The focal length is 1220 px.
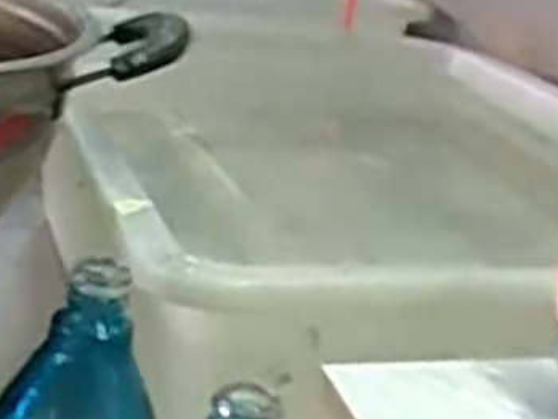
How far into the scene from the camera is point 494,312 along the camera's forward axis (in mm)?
511

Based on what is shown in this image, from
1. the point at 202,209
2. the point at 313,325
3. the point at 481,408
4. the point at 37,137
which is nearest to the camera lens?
the point at 481,408

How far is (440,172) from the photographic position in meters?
0.889

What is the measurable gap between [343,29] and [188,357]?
1.913 feet

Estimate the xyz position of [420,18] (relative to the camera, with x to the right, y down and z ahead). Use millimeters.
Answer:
(153, -205, 1304)

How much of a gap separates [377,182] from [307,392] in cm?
33.3

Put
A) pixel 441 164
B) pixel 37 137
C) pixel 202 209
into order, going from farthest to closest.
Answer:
1. pixel 441 164
2. pixel 202 209
3. pixel 37 137

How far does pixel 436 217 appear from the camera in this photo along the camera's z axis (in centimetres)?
86.1

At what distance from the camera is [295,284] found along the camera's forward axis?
47.9 centimetres

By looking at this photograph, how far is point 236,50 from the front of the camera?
1.075m

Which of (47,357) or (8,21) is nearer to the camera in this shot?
(47,357)

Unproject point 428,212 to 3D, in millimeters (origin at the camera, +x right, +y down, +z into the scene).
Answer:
(105, 2, 857)

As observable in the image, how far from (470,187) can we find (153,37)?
0.350 metres

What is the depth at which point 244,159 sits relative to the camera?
0.761 meters

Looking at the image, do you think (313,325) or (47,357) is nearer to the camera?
(47,357)

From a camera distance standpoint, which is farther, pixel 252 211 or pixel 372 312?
pixel 252 211

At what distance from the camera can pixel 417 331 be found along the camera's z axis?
1.670ft

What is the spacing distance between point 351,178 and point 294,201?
0.164ft

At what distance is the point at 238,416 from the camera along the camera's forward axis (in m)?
0.357

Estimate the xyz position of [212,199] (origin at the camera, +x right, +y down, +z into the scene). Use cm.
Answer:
(-4.1, -0.6, 74.5)

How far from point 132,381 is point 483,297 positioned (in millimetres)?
150

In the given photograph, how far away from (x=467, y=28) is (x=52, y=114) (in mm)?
805

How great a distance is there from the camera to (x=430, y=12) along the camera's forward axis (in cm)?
130.7
